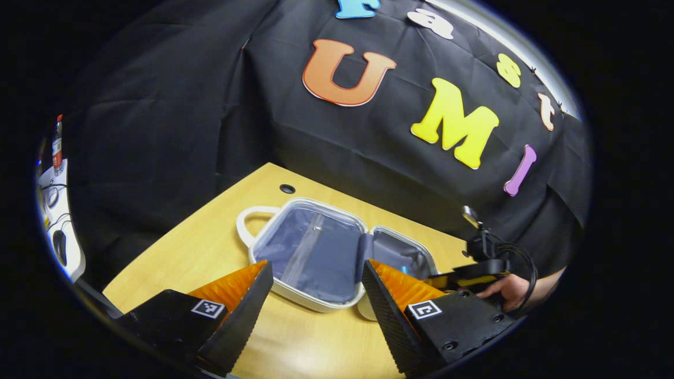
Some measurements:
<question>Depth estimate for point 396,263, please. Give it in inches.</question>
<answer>17.3 in</answer>
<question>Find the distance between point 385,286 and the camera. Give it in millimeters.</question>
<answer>102 mm</answer>
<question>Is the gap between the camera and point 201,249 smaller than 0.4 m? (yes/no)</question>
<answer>yes</answer>
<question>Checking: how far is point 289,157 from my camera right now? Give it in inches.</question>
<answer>25.9 in</answer>
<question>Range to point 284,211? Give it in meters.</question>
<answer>0.365 m</answer>
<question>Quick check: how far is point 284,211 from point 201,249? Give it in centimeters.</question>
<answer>19.0 cm</answer>
